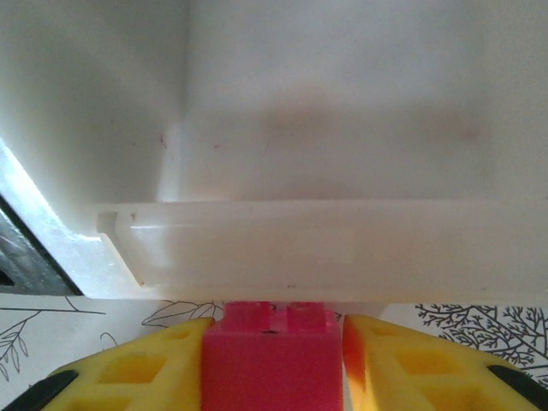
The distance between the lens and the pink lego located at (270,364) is 73 millimetres.
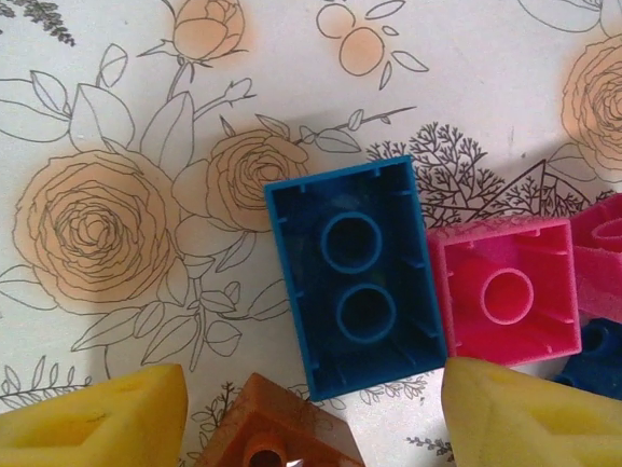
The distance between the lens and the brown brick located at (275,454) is 93 millimetres.
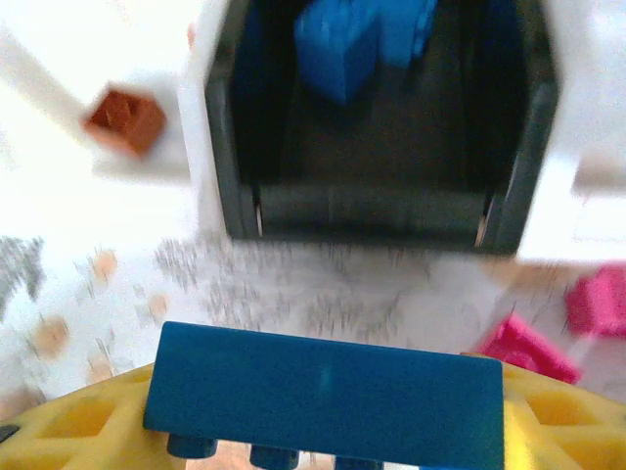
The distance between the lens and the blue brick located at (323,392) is 63 millimetres.
